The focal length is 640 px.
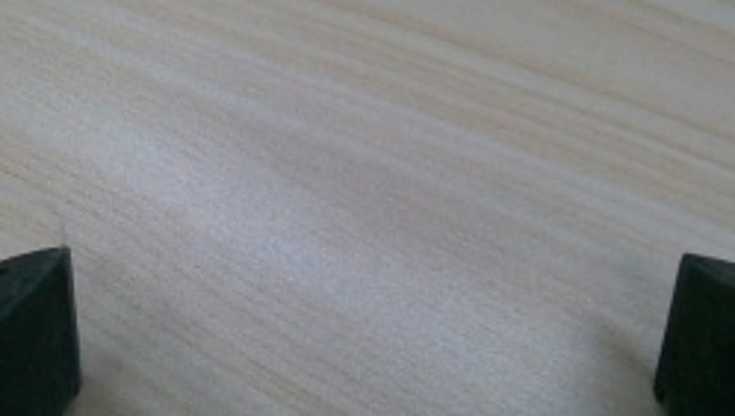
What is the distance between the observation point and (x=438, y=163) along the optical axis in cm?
11.8

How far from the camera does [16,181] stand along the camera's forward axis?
109 millimetres

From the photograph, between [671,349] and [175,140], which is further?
[175,140]

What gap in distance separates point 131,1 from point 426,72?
0.209ft

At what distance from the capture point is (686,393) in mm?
85

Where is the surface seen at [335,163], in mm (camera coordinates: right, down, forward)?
(-6, -8, 116)

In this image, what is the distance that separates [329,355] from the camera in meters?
0.099

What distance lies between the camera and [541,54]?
0.437 ft

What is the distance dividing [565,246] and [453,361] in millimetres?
29

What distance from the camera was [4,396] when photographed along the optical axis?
0.060 meters

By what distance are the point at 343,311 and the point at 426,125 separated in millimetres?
40

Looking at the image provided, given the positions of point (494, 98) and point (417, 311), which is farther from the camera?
point (494, 98)

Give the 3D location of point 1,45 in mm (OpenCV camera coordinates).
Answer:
(-74, -33, 123)

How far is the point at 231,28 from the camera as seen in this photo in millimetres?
131

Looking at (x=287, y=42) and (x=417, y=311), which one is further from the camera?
(x=287, y=42)

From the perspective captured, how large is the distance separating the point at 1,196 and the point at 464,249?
0.081 metres

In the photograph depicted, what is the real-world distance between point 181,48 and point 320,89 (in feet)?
0.098

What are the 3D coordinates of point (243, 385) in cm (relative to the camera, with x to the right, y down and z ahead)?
(-1.9, 2.7, 9.5)

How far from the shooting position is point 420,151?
0.119m

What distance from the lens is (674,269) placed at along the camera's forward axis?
0.112 m

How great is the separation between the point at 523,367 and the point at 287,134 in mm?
57
